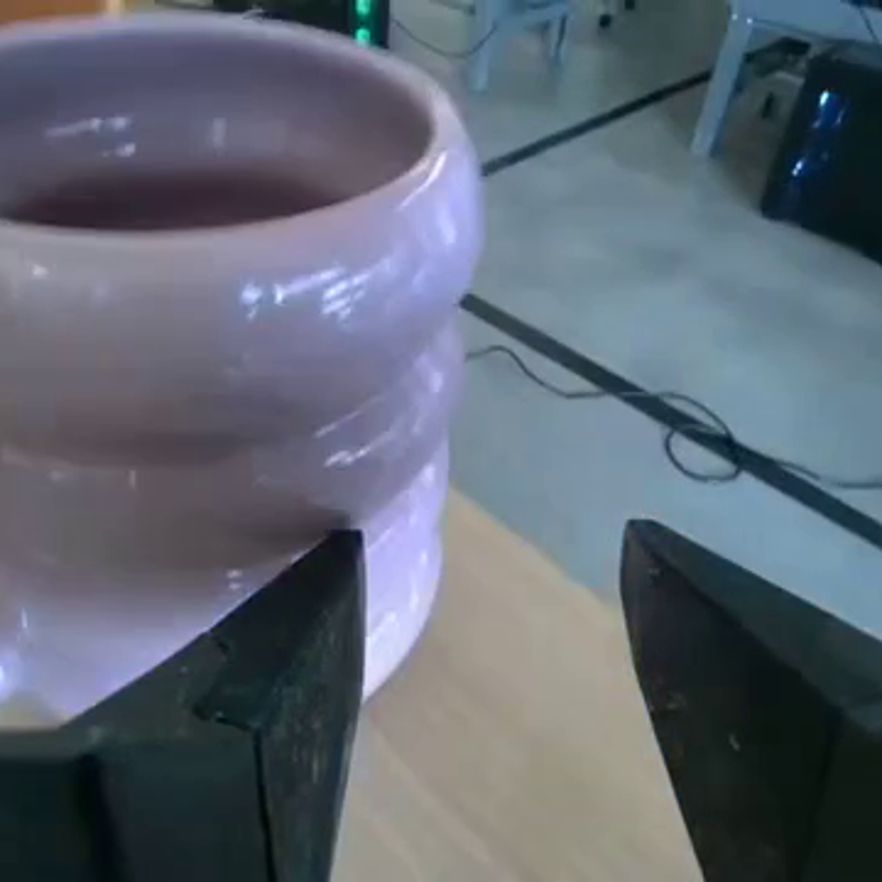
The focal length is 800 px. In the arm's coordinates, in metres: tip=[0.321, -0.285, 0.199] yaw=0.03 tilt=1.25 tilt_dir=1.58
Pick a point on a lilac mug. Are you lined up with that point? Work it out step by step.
Lilac mug: pixel (150, 368)
Where the gripper would land if it went straight down: (452, 781)
Offset right in the picture: about -0.039 m
Offset up in the picture: about -0.006 m (measured parallel to the ground, though from here the point appears above the landing spot)
Picture right, in the arm's axes = (cos(yaw), sin(yaw)) = (cos(0.03), sin(0.03)) = (1.000, 0.030)
Picture up, in the arm's axes = (-sin(yaw), cos(yaw)) = (-0.030, 1.000)
Move = offset right * picture right + offset up * picture up = -0.039 * (1.000, 0.030) + (-0.006) * (-0.030, 1.000) = (-0.039, -0.007) m
Target = tip + move = (0.321, -0.285) + (-0.039, -0.007) = (0.282, -0.292) m
Length of the move = sqrt((-0.039)^2 + (-0.007)^2) = 0.040 m
Lined up (within 0.02 m)? 0.040 >= 0.02, so no
